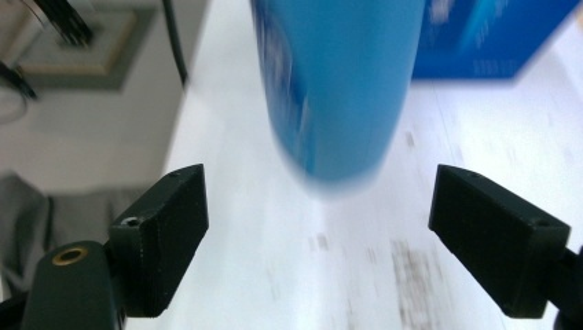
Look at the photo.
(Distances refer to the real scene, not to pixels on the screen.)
From the spot at (22, 205) to the spot at (66, 102) it is 113 cm.
The Euclidean distance from the spot at (154, 43) to the spot at (135, 140) measures 55 cm.
Taking depth into account, the spot at (534, 30) and the spot at (538, 237) are 32 cm apart.
For the spot at (538, 237) versus the spot at (66, 102), the deeper object is the spot at (66, 102).
